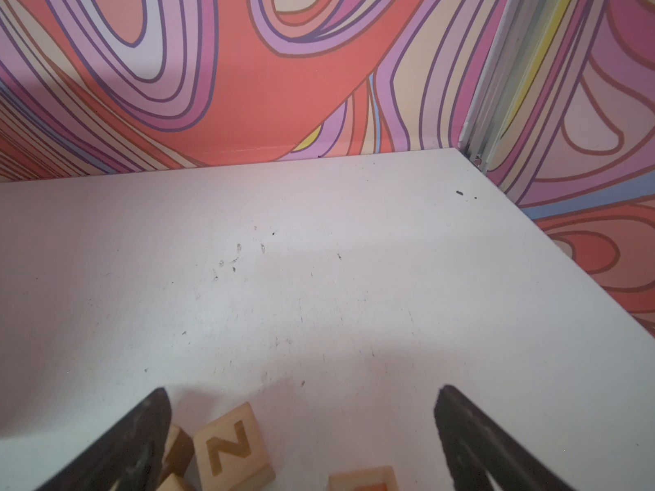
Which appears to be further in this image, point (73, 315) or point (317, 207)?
point (317, 207)

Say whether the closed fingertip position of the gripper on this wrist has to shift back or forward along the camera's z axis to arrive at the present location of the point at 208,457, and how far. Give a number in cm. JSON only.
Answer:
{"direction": "forward", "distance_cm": 2.8}

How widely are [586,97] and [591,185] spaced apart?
0.079 m

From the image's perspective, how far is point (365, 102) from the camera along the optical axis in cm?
37.9

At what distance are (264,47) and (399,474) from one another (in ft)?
1.289

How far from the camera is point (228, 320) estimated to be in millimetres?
207

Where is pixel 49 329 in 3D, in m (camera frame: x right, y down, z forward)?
(-0.212, 0.060, 0.194)

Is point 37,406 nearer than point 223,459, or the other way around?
point 223,459

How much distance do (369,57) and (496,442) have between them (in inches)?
15.05

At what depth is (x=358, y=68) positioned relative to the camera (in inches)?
13.88

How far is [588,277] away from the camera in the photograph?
25.4 centimetres

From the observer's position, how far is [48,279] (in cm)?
22.7

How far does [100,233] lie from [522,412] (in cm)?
38.3

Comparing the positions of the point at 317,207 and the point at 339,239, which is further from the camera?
the point at 317,207

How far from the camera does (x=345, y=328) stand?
20.7 cm

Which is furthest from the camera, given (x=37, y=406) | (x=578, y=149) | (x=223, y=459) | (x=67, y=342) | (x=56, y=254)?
(x=578, y=149)

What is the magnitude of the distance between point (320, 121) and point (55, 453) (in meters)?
0.390

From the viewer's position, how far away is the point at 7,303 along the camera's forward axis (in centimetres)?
20.8

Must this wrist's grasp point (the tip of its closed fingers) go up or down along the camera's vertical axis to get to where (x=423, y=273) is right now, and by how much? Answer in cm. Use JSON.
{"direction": "up", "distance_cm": 2.7}

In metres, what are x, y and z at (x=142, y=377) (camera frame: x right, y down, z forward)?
(-0.124, 0.082, 0.174)

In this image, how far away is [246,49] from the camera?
321 mm

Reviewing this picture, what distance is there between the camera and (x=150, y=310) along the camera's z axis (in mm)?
210

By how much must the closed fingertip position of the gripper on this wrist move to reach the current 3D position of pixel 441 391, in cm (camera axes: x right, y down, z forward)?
(4.4, -0.5, 0.0)

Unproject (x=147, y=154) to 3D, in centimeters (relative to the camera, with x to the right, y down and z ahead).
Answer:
(-25.9, -12.1, 37.7)

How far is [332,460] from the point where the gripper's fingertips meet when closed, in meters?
0.080

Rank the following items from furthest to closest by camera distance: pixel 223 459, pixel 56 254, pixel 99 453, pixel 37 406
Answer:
pixel 56 254, pixel 37 406, pixel 223 459, pixel 99 453

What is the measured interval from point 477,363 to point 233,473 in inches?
6.39
